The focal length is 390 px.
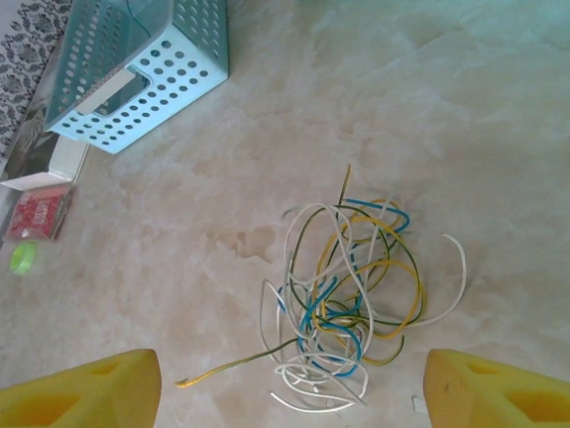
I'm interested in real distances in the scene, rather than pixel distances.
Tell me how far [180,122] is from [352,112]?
0.21m

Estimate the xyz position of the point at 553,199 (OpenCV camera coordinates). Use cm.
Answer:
(13.5, -0.7, 19.3)

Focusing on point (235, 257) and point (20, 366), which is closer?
point (235, 257)

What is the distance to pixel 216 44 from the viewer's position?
0.39 meters

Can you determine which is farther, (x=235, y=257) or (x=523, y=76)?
(x=235, y=257)

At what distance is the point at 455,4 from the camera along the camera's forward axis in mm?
268

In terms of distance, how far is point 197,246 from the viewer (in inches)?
13.34

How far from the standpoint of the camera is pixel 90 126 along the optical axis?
42.8 cm

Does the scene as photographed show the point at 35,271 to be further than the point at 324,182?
Yes

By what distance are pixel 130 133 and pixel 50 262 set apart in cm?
20.1

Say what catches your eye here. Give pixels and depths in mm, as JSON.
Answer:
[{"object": "table", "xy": [489, 129], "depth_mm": 224}]

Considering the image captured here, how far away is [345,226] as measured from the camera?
245 mm

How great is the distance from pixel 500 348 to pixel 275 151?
8.39 inches

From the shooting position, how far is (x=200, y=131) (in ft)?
1.30

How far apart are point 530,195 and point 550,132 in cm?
3.7

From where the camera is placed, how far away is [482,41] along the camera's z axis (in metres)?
0.25

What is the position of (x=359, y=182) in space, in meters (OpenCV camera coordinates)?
(0.050, -0.021, 0.264)

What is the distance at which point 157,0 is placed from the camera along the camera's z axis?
57.0cm
